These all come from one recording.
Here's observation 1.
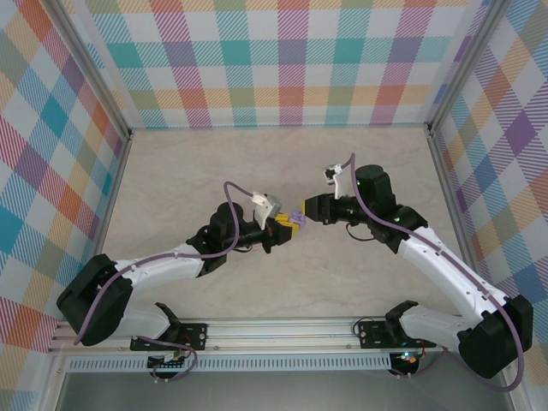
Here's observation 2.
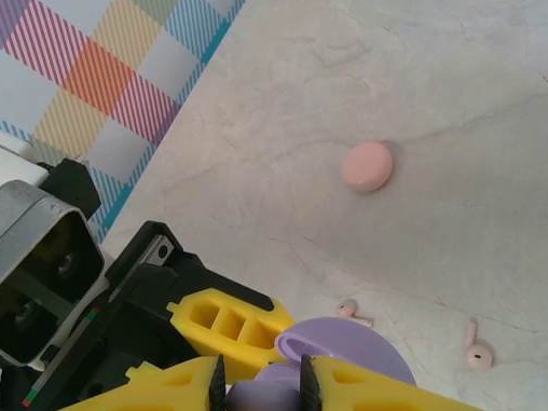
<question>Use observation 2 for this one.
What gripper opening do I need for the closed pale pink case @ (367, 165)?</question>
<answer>4.9 cm.</answer>
